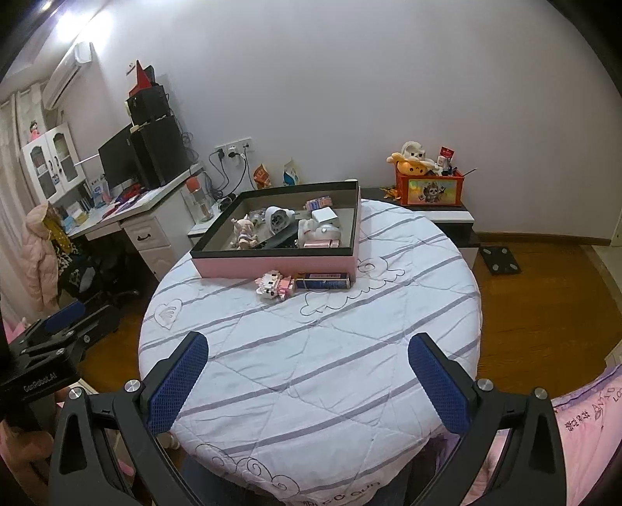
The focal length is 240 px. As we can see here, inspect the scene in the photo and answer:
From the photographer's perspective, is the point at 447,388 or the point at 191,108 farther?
the point at 191,108

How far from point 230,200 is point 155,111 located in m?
0.74

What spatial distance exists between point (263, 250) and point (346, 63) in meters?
1.13

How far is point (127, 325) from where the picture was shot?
1.39 meters

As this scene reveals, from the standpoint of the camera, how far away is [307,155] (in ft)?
4.05

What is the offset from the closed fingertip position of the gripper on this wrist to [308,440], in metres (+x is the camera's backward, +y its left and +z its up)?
(-0.062, -0.001, -0.134)

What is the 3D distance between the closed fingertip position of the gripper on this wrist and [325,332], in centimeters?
16.8

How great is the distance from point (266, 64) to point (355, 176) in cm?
81.3

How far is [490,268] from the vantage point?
1148mm

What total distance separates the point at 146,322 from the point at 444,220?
113.7 centimetres

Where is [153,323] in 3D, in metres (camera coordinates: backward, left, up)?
(-0.351, 0.268, -0.100)

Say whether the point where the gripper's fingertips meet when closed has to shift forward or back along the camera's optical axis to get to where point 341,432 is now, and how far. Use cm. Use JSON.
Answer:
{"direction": "forward", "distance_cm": 6.3}

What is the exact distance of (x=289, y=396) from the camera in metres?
0.23

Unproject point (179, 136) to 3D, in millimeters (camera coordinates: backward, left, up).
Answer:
(-1132, 763, 782)

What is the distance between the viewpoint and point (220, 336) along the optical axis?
0.31 meters

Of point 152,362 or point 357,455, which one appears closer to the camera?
point 357,455

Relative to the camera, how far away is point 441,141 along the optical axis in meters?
1.02

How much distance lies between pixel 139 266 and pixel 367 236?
2.28 metres

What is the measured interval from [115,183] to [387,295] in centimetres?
198.8

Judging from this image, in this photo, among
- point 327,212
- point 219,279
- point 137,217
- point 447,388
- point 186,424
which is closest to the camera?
point 447,388

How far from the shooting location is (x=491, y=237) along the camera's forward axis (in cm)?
129.9

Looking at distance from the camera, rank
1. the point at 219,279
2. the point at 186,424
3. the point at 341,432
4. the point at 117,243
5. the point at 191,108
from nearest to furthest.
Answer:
the point at 341,432
the point at 186,424
the point at 219,279
the point at 191,108
the point at 117,243

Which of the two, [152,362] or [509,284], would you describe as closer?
[152,362]

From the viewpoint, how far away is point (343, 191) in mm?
497

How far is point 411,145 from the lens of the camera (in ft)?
2.96

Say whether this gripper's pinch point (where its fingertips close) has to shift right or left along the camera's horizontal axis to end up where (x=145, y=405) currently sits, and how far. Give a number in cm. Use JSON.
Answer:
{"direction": "left", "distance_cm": 5.5}

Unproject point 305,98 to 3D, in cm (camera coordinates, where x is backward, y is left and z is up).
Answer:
(-101.8, 0.3, 87.0)
